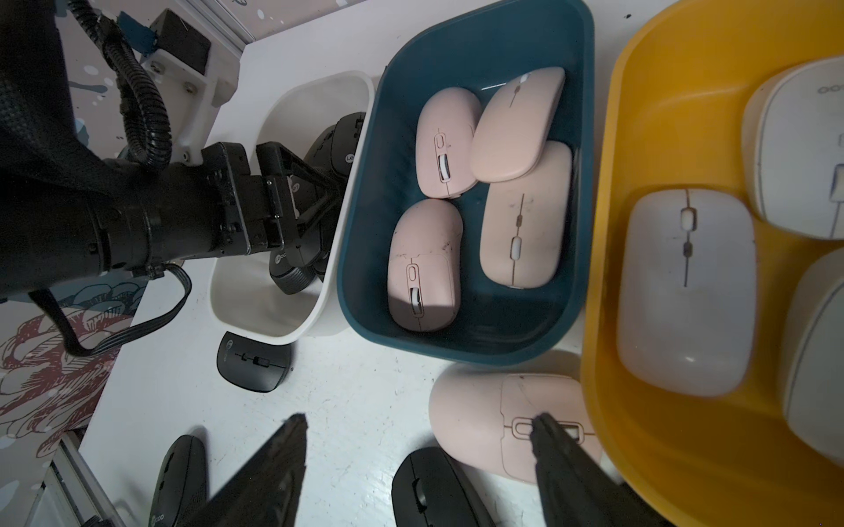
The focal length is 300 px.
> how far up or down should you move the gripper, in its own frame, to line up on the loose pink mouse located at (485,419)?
down by 6.9 cm
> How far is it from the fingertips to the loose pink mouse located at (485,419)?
9.7 cm
